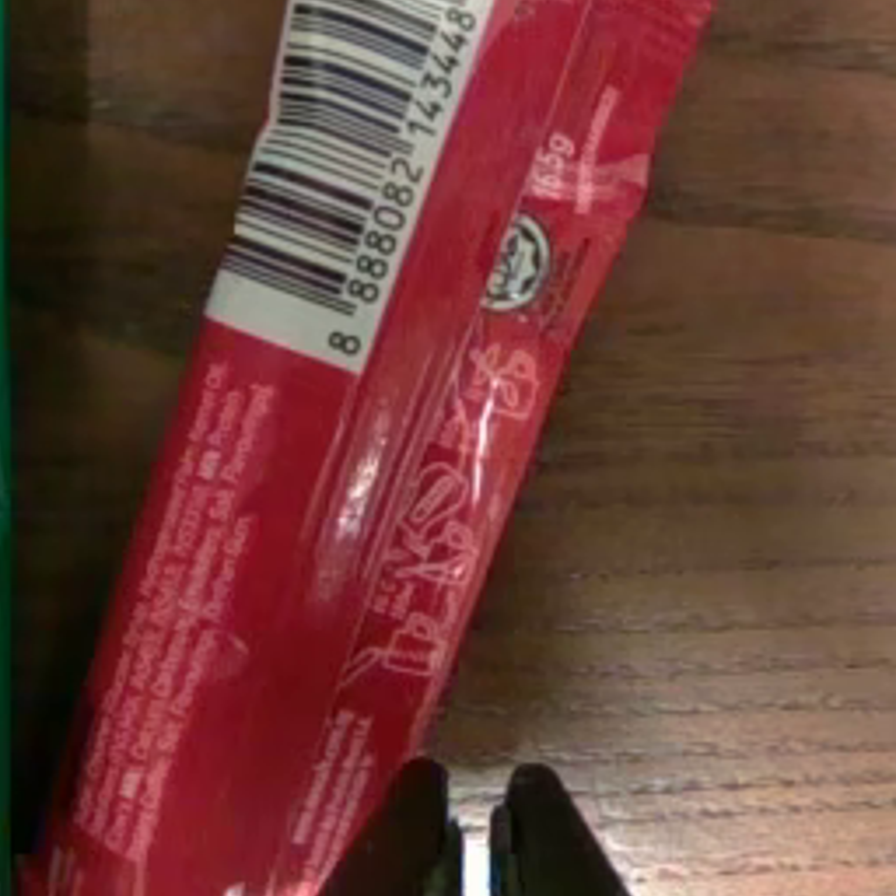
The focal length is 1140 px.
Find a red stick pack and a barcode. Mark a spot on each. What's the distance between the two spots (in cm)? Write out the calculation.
Red stick pack: at (484, 50), depth: about 8.9 cm
Barcode: at (383, 12), depth: about 8.7 cm
Offset in the image plane: about 0.8 cm
Depth offset = 8.9 - 8.7 = 0.2 cm
Distance = sqrt(offset in the image plane^2 + depth offset^2) = sqrt(0.8^2 + 0.2^2) = 0.8 cm
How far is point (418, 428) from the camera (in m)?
0.09
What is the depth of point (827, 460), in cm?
10.5
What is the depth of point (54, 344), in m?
0.10
